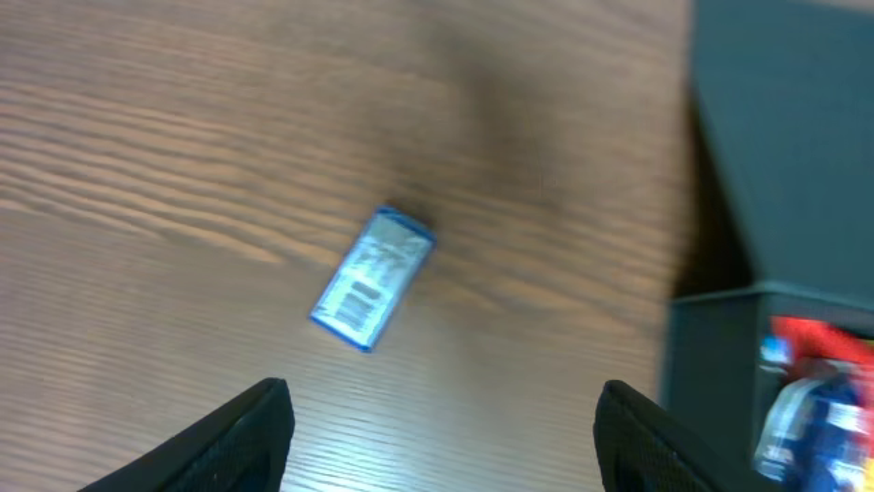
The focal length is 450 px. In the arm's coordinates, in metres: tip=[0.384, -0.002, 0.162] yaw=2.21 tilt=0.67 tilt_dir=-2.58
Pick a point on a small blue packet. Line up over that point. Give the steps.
Small blue packet: at (372, 278)
Where the gripper would land: (419, 364)
Error right in the picture: about -0.028 m
Error up in the picture: about 0.048 m
Picture right, in the arm's axes = (cos(yaw), sin(yaw)) = (cos(2.21), sin(2.21)) = (-0.597, 0.803)
Picture up, in the arm's axes = (-sin(yaw), cos(yaw)) = (-0.803, -0.597)
Move = error right * picture right + error up * picture up = -0.028 * (-0.597, 0.803) + 0.048 * (-0.803, -0.597) = (-0.022, -0.051) m
New position = tip + move = (0.384, -0.002) + (-0.022, -0.051) = (0.362, -0.053) m
Length of the move = sqrt((-0.022)^2 + (-0.051)^2) = 0.056 m
Already lined up (within 0.02 m)? 0.056 >= 0.02, so no
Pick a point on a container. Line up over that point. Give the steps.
Container: at (799, 152)
Where the gripper would land: (419, 364)
Error right in the picture: about 0.226 m
Error up in the picture: about 0.126 m
Picture right, in the arm's axes = (cos(yaw), sin(yaw)) = (cos(2.21), sin(2.21)) = (-0.597, 0.803)
Picture up, in the arm's axes = (-sin(yaw), cos(yaw)) = (-0.803, -0.597)
Move = error right * picture right + error up * picture up = 0.226 * (-0.597, 0.803) + 0.126 * (-0.803, -0.597) = (-0.236, 0.106) m
New position = tip + move = (0.384, -0.002) + (-0.236, 0.106) = (0.148, 0.104) m
Length of the move = sqrt((-0.236)^2 + 0.106^2) = 0.259 m
Already lined up (within 0.02 m)? 0.259 >= 0.02, so no
